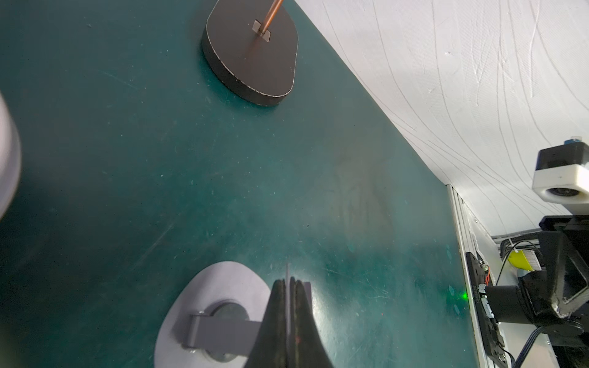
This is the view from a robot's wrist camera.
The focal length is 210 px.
1. distance from camera to pixel 319,14?
18.7 inches
2. the depth at pixel 353,117?
15.8 inches
3. With pixel 65,218 as zero, what's the depth of pixel 469,70?
12.8 inches
4. Pixel 426,207 — depth?
18.1 inches
